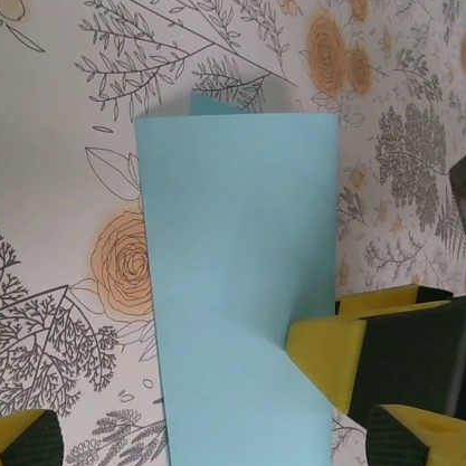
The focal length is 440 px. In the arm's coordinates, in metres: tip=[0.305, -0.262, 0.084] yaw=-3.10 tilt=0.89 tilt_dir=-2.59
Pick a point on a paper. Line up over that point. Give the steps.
Paper: at (239, 187)
Where the gripper would land: (57, 366)
Error right in the image ~ 0.074 m
Error up in the image ~ 0.061 m
Image right, in the arm's axes = (cos(yaw), sin(yaw)) = (cos(-3.10), sin(-3.10)) = (-0.999, -0.042)
Image up, in the arm's axes = (-sin(yaw), cos(yaw)) = (0.042, -0.999)
Move = error right * image right + error up * image up = 0.074 * (-0.999, -0.042) + 0.061 * (0.042, -0.999) = (-0.071, -0.064) m
Goal = tip + move = (0.305, -0.262) + (-0.071, -0.064) = (0.234, -0.326) m
Distance to move = sqrt((-0.071)**2 + (-0.064)**2) = 0.096 m
Lined up before moving (within 0.02 m)? 0.096 >= 0.02, so no
